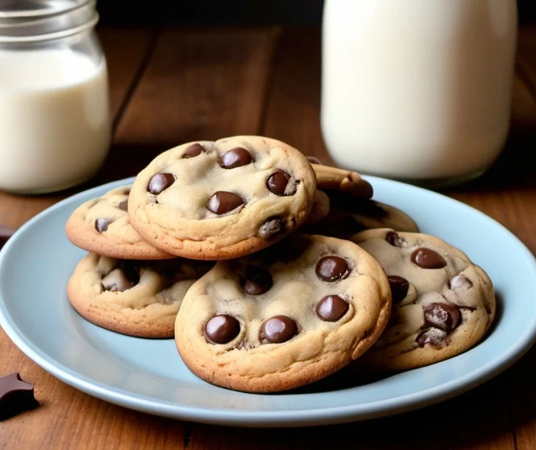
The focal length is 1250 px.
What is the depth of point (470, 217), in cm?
55.6
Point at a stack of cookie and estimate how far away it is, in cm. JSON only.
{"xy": [271, 270], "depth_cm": 47.6}
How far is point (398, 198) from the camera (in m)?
0.580
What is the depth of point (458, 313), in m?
0.467
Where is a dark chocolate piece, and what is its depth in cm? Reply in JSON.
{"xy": [278, 329], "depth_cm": 44.4}
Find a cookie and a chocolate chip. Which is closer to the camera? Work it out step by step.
Cookie: pixel (283, 315), depth ≈ 45.1 cm
Chocolate chip: pixel (120, 279), depth ≈ 49.8 cm
Compare the depths: 45.1 < 49.8
Answer: cookie
